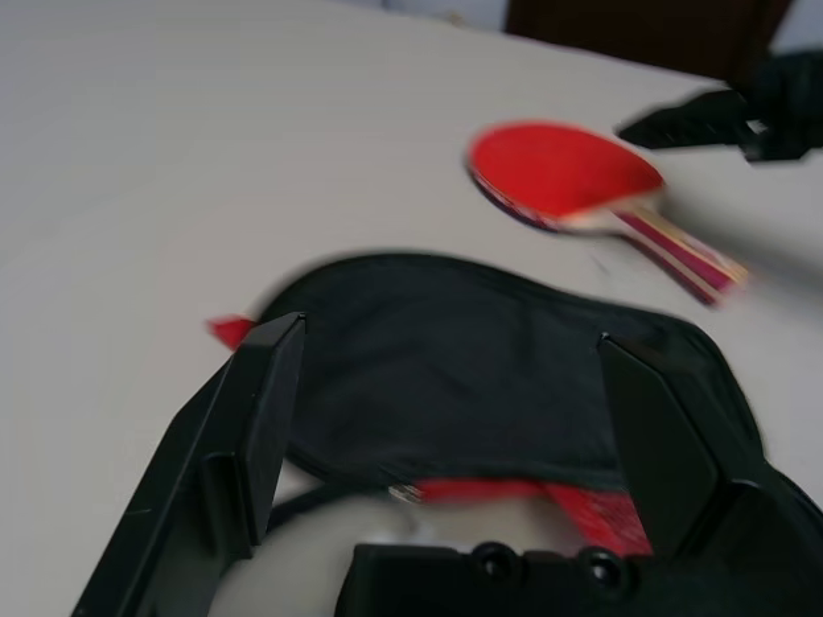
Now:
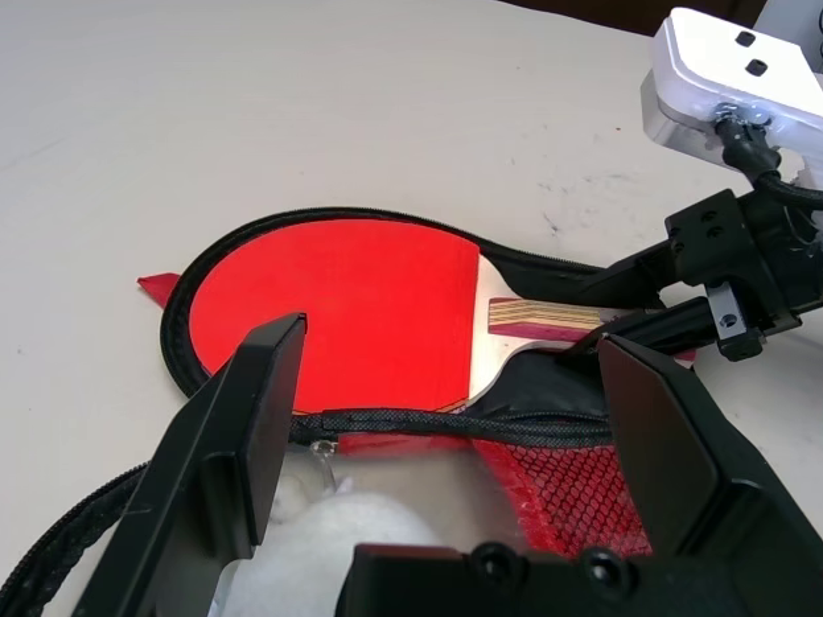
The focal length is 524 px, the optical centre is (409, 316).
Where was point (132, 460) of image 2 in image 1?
hidden
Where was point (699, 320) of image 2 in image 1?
moved
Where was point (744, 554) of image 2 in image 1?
on the gripper
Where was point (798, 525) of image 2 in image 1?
on the gripper
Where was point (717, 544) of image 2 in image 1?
on the gripper
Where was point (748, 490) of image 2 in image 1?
on the gripper
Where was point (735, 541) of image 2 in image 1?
on the gripper
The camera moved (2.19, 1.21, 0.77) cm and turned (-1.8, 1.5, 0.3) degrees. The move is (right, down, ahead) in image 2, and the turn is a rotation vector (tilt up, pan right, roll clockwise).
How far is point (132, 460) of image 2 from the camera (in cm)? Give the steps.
Match in image 1: hidden, so can't triangulate
Depth ≈ 21.8 cm
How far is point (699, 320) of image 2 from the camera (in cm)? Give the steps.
Match in image 1: it moved, so can't triangulate
Depth ≈ 21.8 cm
